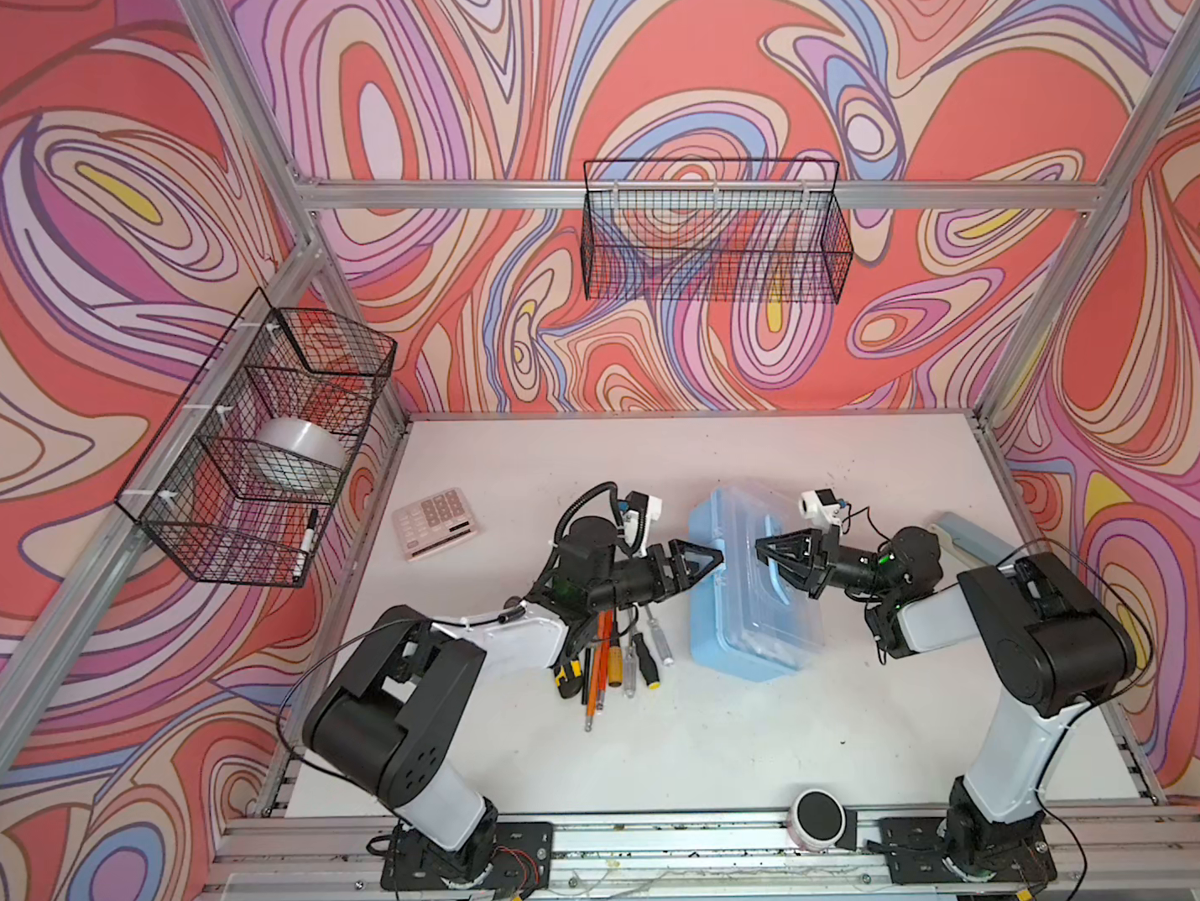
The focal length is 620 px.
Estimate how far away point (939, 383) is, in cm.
124.6
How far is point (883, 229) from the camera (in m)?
1.003
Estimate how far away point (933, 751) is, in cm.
83.5
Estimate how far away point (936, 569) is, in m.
0.726
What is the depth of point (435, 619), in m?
0.520
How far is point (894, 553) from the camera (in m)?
0.736
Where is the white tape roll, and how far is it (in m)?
(304, 460), 0.713 m
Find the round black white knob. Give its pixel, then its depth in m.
(816, 819), 0.728 m
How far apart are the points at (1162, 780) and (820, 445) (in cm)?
70.7
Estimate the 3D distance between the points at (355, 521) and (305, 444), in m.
0.402
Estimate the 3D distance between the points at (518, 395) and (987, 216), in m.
0.889
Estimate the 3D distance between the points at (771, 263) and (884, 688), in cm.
70.1
